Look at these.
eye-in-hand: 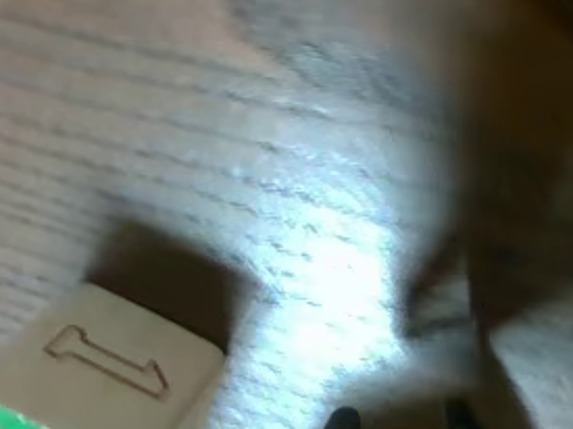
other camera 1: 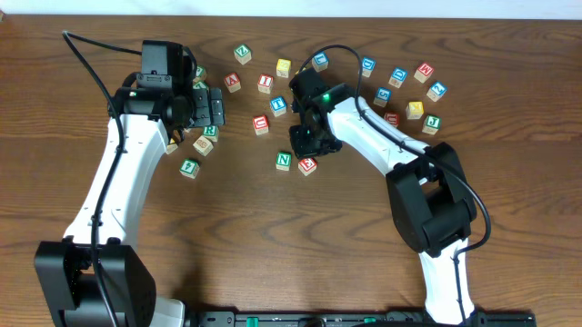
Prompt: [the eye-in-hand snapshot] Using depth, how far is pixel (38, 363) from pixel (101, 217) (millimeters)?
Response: 26

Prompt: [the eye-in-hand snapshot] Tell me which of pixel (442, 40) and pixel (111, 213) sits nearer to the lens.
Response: pixel (442, 40)

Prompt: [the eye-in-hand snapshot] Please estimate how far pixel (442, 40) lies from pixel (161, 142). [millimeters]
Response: 47

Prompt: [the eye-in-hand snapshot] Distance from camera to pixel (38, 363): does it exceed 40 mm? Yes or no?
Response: yes

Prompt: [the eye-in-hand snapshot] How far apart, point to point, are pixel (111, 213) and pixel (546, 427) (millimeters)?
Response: 81

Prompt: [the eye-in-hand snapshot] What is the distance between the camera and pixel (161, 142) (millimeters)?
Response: 110

